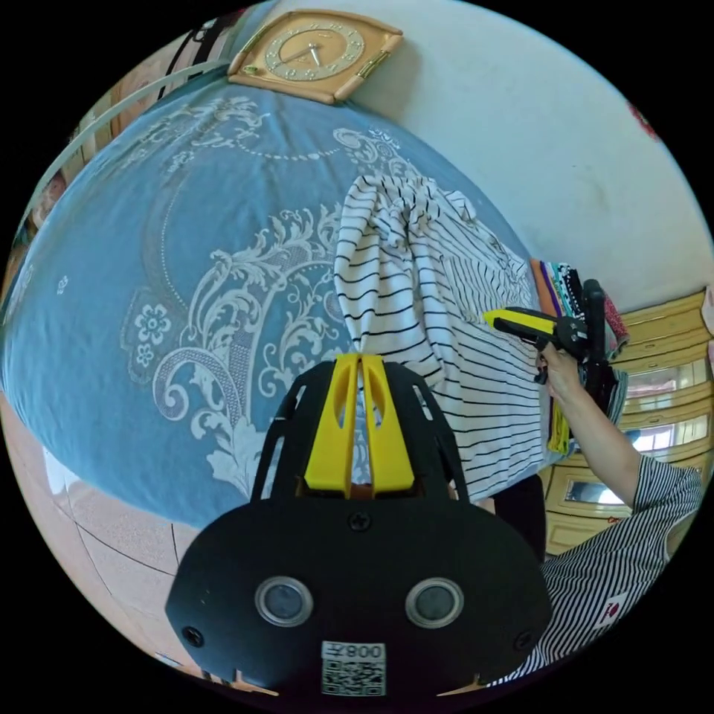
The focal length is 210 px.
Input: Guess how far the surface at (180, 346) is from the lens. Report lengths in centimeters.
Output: 20.0
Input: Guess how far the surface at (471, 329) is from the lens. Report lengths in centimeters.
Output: 47.5
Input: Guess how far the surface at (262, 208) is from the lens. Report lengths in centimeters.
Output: 26.4
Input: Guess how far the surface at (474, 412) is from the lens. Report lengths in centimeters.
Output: 43.6
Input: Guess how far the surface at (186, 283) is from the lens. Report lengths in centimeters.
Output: 20.7
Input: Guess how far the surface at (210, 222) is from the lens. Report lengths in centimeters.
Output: 22.3
